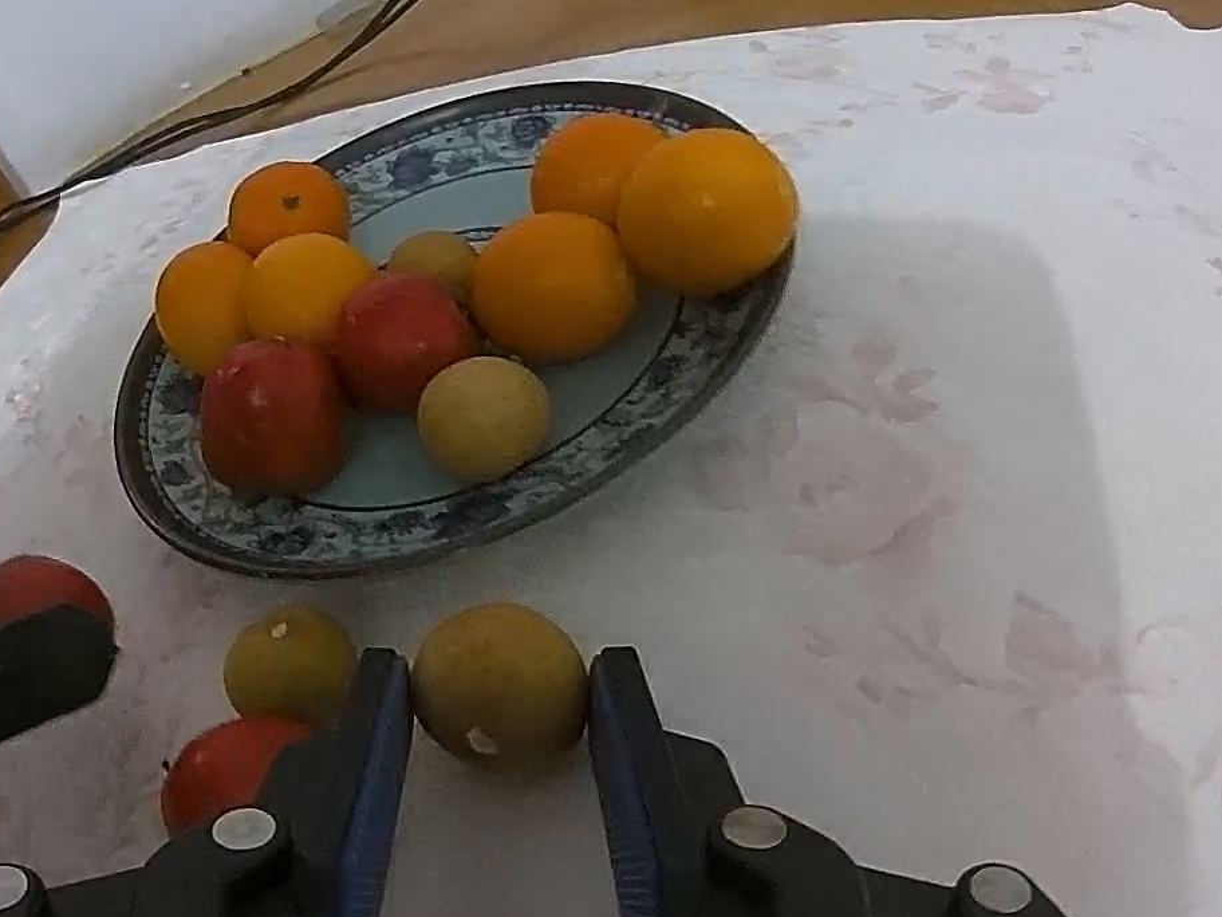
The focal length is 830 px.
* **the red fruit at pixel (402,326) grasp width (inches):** 1
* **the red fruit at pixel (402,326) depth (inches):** 6
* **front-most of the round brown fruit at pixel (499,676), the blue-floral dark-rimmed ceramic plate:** round brown fruit
